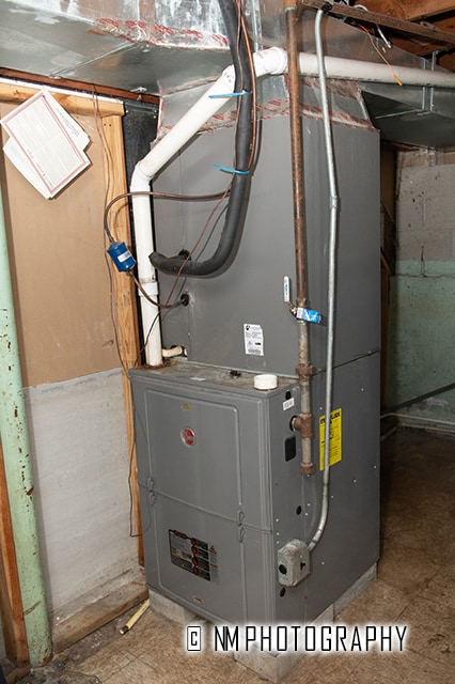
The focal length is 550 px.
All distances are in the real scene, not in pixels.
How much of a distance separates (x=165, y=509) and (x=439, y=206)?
3027 millimetres

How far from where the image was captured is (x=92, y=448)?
2.23 m

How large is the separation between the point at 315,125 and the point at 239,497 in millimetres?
1270

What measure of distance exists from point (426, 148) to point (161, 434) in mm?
3069

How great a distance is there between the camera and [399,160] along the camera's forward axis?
4.15m

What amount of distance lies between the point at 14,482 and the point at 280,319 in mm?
1072

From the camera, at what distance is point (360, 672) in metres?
1.94

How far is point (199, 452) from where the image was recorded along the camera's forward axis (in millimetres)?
1985

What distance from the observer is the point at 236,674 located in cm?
196

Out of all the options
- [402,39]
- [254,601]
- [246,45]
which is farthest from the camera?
[402,39]

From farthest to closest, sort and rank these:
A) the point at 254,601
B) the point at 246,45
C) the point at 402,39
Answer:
1. the point at 402,39
2. the point at 254,601
3. the point at 246,45

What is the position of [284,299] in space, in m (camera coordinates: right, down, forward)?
(0.19, -0.14, 1.84)

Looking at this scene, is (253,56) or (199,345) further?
(199,345)

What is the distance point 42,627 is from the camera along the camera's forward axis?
201 cm

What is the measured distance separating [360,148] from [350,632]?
1.84 m

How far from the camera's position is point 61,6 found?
4.45ft

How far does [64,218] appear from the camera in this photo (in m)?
2.06

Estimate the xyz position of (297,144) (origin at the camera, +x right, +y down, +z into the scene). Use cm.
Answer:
(22, -61, 170)

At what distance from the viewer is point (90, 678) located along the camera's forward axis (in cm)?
197

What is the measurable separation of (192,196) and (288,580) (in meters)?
1.40

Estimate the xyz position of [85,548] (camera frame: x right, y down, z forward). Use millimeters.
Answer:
(-577, 843, 2250)

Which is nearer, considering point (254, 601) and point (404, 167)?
point (254, 601)

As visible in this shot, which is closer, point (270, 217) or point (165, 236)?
point (270, 217)
